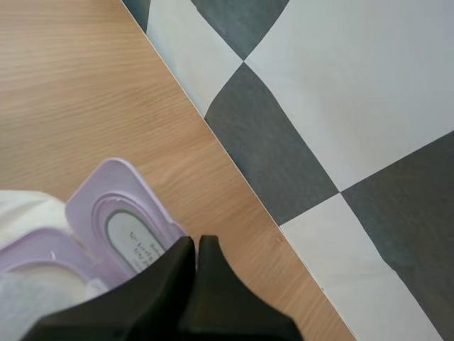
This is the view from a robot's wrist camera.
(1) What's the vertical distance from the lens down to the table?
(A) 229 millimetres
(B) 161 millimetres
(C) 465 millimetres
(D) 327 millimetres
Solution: A
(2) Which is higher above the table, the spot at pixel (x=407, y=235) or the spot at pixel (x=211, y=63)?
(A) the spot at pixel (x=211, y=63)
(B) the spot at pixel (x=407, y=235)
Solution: B
